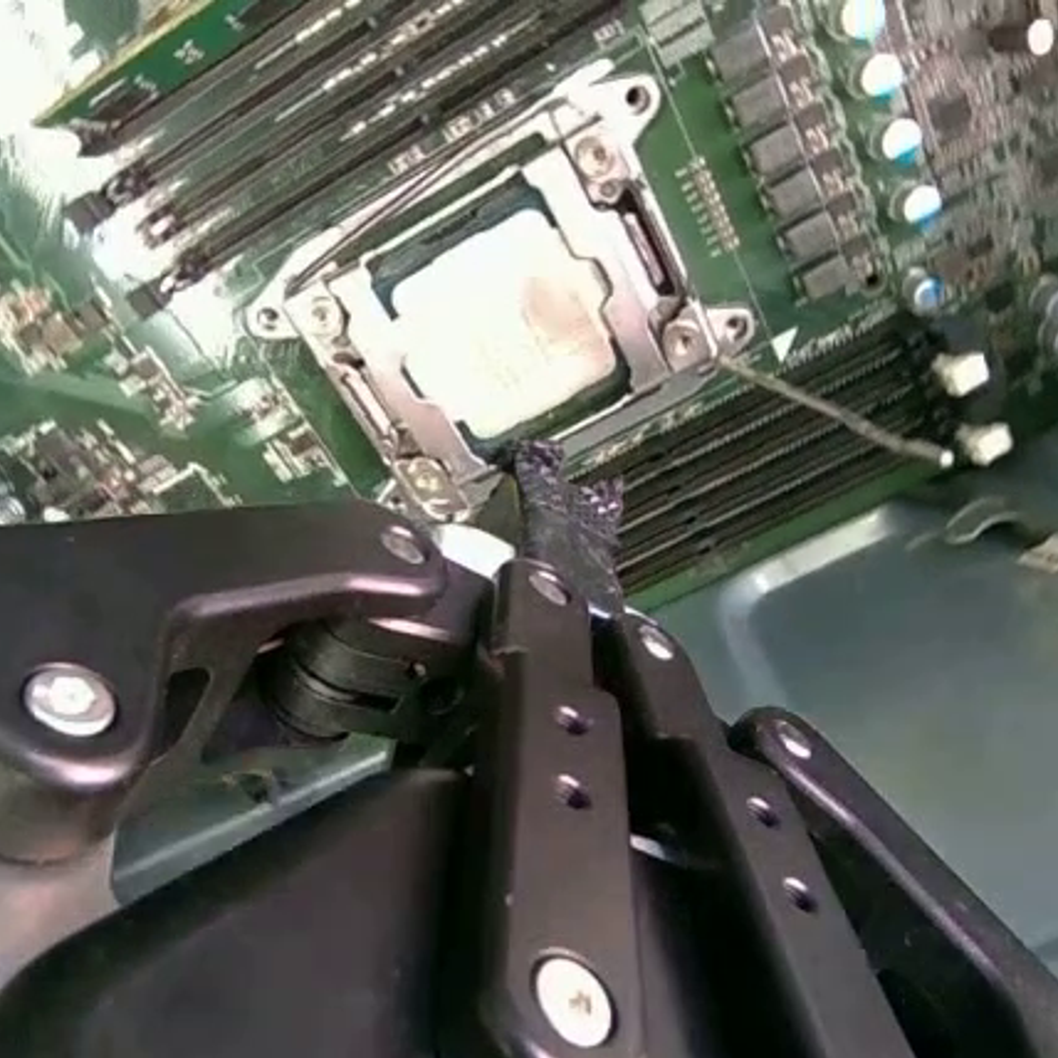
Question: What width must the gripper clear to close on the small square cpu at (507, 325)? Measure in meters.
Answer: 0.047 meters.

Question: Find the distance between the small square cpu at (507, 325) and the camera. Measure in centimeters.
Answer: 22.1 centimeters.

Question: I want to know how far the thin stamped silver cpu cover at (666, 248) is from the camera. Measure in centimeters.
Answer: 21.4 centimeters.

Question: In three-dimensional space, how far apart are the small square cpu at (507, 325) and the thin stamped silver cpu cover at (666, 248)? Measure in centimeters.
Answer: 3.8 centimeters.

